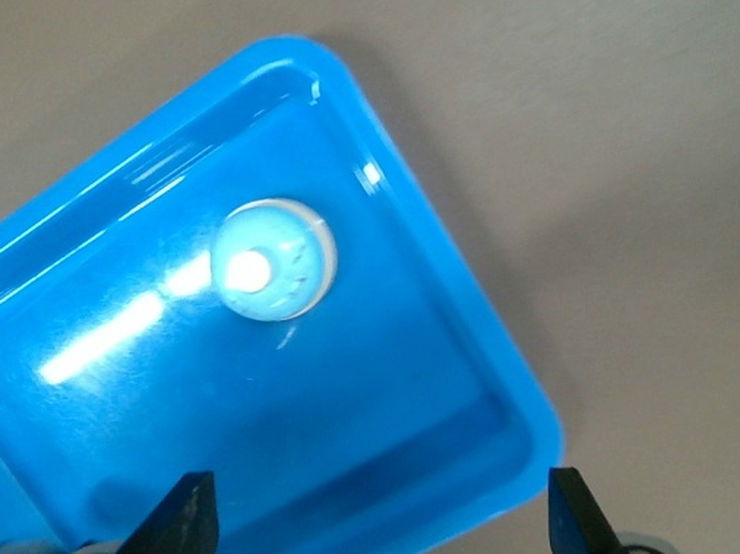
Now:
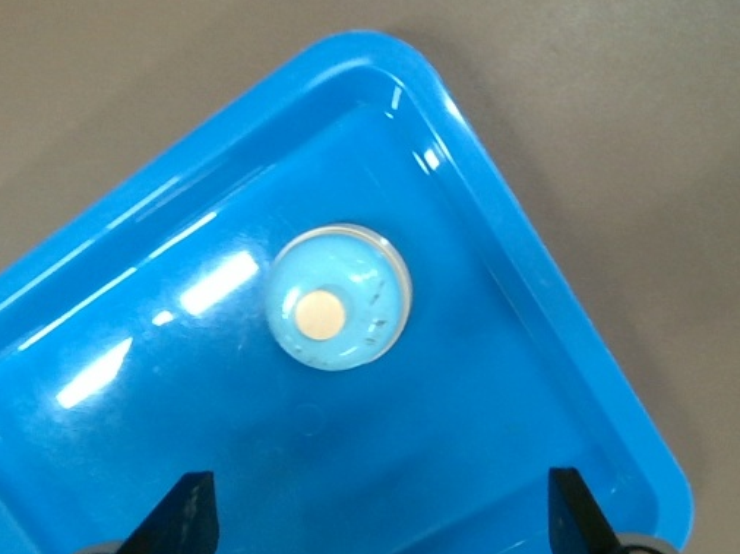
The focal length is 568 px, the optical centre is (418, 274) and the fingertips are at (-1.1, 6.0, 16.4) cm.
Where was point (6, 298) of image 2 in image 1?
out of view
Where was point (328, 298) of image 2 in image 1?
[257, 258]
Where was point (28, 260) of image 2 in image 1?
[9, 222]
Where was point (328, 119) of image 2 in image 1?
[265, 108]
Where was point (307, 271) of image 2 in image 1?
[242, 235]
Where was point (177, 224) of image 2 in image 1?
[138, 194]
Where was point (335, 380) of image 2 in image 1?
[272, 332]
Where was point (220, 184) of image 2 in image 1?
[175, 161]
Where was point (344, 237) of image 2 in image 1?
[274, 208]
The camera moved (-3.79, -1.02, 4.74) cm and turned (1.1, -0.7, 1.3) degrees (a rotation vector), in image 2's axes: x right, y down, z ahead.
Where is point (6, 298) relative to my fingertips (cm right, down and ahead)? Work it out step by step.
In image 1: out of view, so can't triangulate
Depth ≈ 24.3 cm
Right of the camera ≈ -17.9 cm
Down from the camera ≈ 1.1 cm
From the fingertips = (right, down, depth) - fingertips = (-17.9, 1.1, 24.3) - (-1.1, 6.0, 16.4) = (-16.8, -4.9, 7.9) cm
Between the fingers? no
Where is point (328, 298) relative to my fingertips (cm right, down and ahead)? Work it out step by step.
In image 1: (257, 258)
Lens distortion: small
Corrected for the turn = (257, 258) rotated by (-1.1, 0.7, -1.3) degrees = (264, 273)
Shift in x = 264 - 328 = -64 px
Pixels from centre = 264 - 418 = -154 px
Depth = (focal length · move right - pixels from centre · move ahead) / shift = (568 · (-3.79) - (-154) · 4.74) / (-64) = (-2152.72 - (-729.96)) / (-64) = -1422.76 / (-64) = 22.2 cm
Right of the camera = (x - centre x) · depth / focal length = (328 - 418) · 22.2 / 568 = -3.5 cm
Down from the camera = (y - centre y) · depth / focal length = (298 - 274) · 22.2 / 568 = 0.9 cm
From the fingertips = (right, down, depth) - fingertips = (-3.5, 0.9, 22.2) - (-1.1, 6.0, 16.4) = (-2.4, -5.1, 5.8) cm
Between the fingers? no
